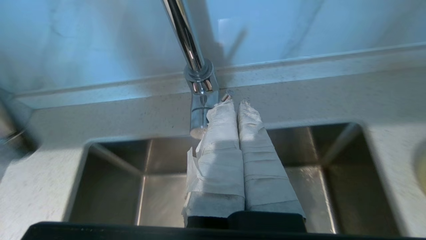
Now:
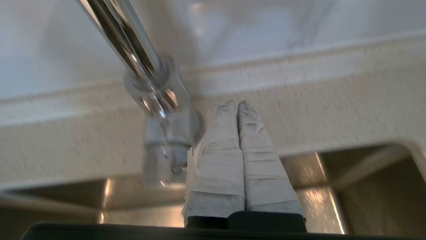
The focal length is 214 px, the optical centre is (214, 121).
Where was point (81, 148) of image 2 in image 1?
[144, 118]
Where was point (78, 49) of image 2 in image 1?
[153, 54]
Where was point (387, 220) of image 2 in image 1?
[353, 182]
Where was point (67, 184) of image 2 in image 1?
[134, 140]
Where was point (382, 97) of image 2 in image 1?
[346, 92]
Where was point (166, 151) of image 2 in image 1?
[203, 113]
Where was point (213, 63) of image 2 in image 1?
[233, 65]
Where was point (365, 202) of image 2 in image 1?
[342, 173]
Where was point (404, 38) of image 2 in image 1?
[360, 53]
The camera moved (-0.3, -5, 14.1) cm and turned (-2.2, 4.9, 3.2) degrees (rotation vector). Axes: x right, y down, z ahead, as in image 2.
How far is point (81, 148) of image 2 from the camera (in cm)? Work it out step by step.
Same point in image 1: (144, 118)
Lens distortion: small
With the camera's turn undone = (144, 118) rotated by (2.2, -4.9, -3.2) degrees = (123, 114)
Disparity in x = 123 - 81 = 42 px
Pixels from centre = 123 - 214 = -91 px
Depth = (focal length · move right - pixels from centre · move ahead) / disparity = (214 · (-0.3) - (-91) · 14.1) / 42 = (-64.2 - (-1283.1)) / 42 = 1218.9 / 42 = 29.0 cm
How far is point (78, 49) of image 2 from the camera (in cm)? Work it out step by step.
Same point in image 1: (153, 54)
Lens distortion: small
With the camera's turn undone = (153, 54) rotated by (2.2, -4.9, -3.2) degrees = (128, 47)
Disparity in x = 128 - 78 = 50 px
Pixels from centre = 128 - 214 = -86 px
Depth = (focal length · move right - pixels from centre · move ahead) / disparity = (214 · (-0.3) - (-86) · 14.1) / 50 = (-64.2 - (-1212.6)) / 50 = 1148.4 / 50 = 23.0 cm
